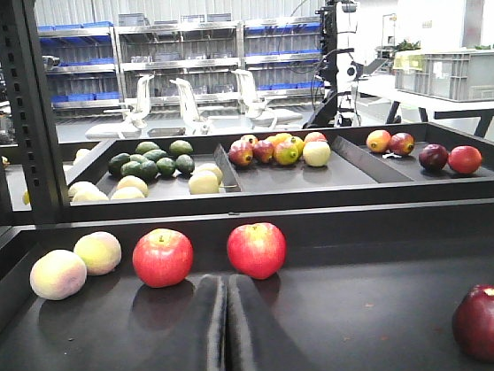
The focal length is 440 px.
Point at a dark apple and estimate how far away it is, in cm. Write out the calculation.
Location: (485, 323)
Edges: (480, 284), (480, 359)
Size in the image = 359 - 284 = 75 px
Physical size ~ 8.4 cm
Distance = focal length * physical size / size in the image = 440 * 8.4 / 75 = 49.3 cm
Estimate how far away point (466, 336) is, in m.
0.50
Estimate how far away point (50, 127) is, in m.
0.84
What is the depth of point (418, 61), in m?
2.36
